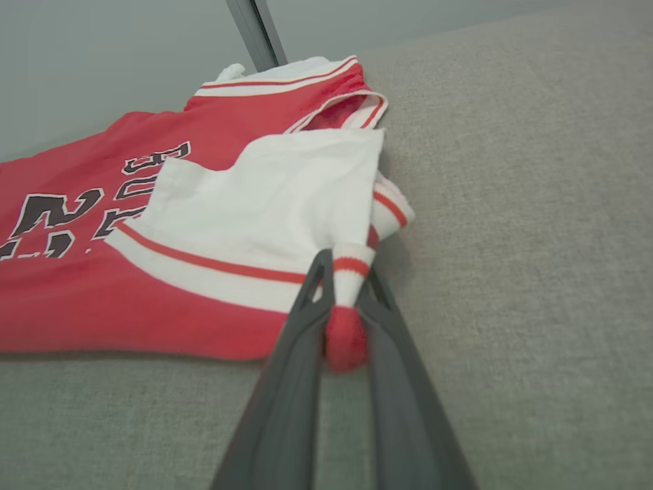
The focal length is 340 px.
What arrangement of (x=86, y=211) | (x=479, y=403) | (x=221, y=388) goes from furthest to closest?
(x=86, y=211)
(x=221, y=388)
(x=479, y=403)

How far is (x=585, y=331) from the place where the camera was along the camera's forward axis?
10.6 cm

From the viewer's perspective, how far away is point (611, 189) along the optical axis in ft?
0.438

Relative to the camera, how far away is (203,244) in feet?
0.488

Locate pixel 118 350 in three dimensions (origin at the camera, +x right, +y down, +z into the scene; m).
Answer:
(-0.093, 0.047, 0.152)

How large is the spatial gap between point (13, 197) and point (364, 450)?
0.336m

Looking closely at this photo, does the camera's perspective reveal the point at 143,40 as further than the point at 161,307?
Yes

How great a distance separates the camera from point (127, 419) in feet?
0.450

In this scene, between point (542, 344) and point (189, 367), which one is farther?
point (189, 367)

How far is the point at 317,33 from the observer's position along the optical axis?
0.571 m

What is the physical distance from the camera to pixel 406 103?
0.711ft

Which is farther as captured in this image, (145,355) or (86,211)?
(86,211)

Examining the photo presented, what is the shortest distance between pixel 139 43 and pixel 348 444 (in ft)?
2.466

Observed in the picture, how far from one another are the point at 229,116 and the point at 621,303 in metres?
0.256

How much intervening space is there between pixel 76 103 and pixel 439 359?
894mm

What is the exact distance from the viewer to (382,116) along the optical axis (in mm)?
214

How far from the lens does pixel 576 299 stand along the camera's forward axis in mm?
112

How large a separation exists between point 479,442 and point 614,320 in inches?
2.45

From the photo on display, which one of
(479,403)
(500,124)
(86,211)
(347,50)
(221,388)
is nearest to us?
(479,403)

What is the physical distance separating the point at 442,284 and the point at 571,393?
5.4 cm

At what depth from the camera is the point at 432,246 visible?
14.1cm

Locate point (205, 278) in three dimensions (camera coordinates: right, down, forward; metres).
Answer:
(-0.050, 0.014, 0.139)

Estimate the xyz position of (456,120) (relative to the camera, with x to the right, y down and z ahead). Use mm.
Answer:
(77, -74, 190)
